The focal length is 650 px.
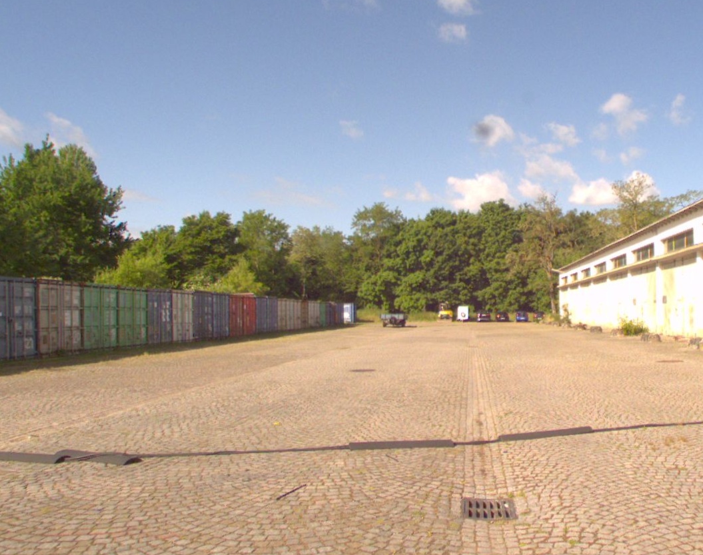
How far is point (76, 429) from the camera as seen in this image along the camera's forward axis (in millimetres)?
9437

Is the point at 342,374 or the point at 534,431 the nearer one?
the point at 534,431

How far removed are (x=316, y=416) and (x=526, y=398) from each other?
3.70m

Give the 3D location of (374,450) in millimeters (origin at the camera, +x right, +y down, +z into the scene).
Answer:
(298, 1889, 7091)

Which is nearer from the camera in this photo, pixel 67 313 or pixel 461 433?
pixel 461 433

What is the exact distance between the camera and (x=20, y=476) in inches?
262

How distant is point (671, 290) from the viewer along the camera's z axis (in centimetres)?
2911

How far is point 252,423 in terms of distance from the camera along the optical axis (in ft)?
30.2

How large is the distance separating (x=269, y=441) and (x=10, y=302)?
16.7 m

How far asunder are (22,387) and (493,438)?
424 inches

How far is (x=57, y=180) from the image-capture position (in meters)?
57.2

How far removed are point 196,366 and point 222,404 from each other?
8.97 metres

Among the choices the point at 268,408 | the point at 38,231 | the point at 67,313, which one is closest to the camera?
the point at 268,408

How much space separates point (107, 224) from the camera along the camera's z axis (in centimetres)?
6156

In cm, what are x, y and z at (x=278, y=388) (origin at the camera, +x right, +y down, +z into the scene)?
(-133, 221, 1333)

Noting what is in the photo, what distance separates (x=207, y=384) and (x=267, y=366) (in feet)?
16.5

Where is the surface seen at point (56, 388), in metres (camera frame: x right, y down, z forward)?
(-5.76, 2.27, 14.36)

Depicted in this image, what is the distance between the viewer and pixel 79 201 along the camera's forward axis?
2249 inches

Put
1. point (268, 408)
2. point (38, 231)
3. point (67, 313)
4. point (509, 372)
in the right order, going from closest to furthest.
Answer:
1. point (268, 408)
2. point (509, 372)
3. point (67, 313)
4. point (38, 231)

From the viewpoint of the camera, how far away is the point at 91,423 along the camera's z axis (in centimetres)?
990

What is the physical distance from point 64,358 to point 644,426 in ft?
65.5

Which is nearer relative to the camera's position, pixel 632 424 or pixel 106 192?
pixel 632 424

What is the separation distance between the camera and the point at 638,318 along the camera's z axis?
30.4m
